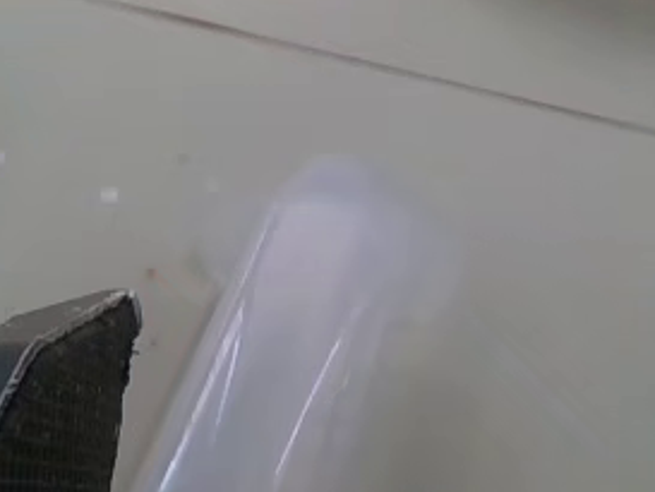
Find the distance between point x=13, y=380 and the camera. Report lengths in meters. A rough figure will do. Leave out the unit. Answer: 0.07
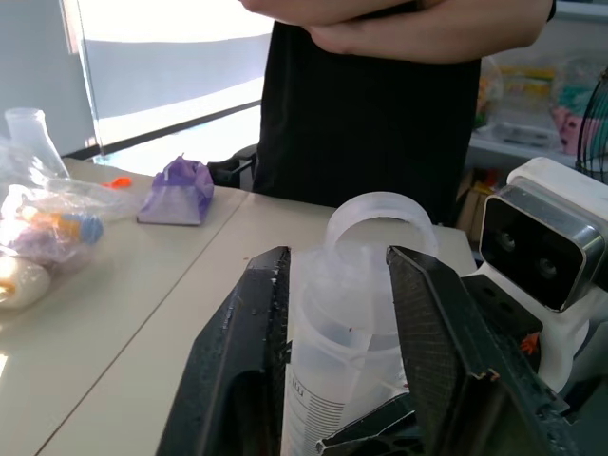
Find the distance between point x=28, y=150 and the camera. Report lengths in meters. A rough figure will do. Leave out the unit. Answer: 0.55
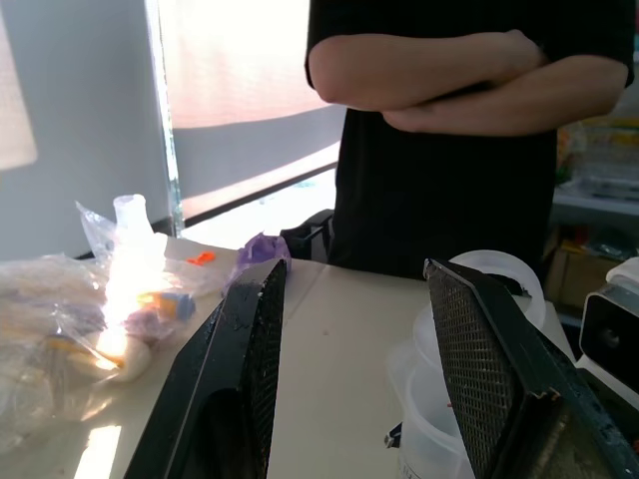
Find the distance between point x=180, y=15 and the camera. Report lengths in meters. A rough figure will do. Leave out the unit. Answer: 1.00
